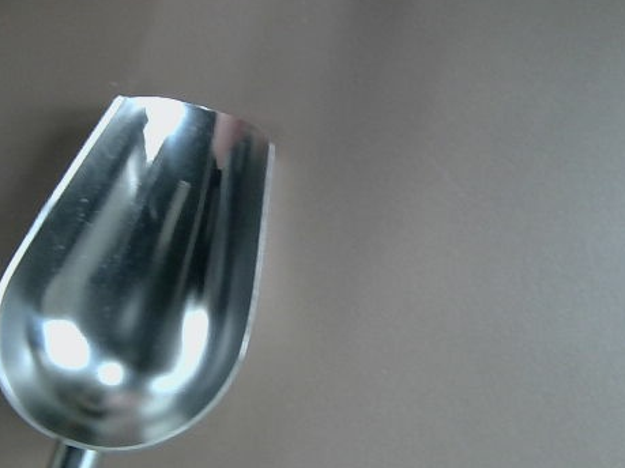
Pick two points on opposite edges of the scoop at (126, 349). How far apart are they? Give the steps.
Real size ≈ 9.6 cm
Edge pixels: (2, 278), (216, 400)
Apparent size = √((216 - 2)² + (400 - 278)²) = 246 px
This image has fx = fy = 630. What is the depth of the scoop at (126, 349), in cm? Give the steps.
Distance from the camera = focal length × real size / apparent size = 630 × 9.6 / 246 = 24.6 cm
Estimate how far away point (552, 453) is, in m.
0.265
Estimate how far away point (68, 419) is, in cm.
24.1
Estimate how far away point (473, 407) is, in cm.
26.9
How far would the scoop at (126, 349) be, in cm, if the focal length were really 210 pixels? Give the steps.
Distance from the camera = focal length × real size / apparent size = 210 × 9.6 / 246 = 8.2 cm
